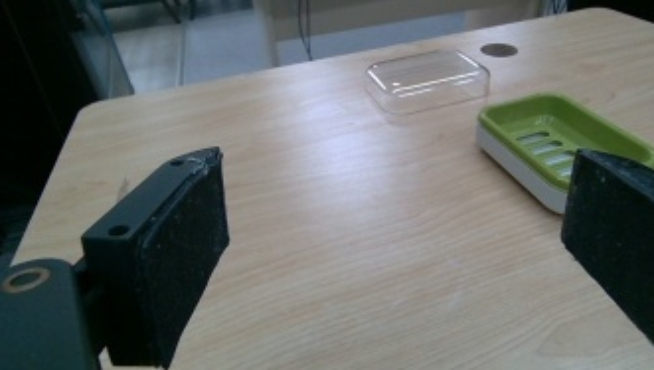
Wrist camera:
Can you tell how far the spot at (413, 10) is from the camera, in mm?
1418 mm
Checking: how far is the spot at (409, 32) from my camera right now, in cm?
146.7 cm
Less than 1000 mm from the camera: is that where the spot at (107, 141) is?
yep
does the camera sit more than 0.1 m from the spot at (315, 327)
yep
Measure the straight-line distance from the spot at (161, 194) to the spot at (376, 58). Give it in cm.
55.6 cm
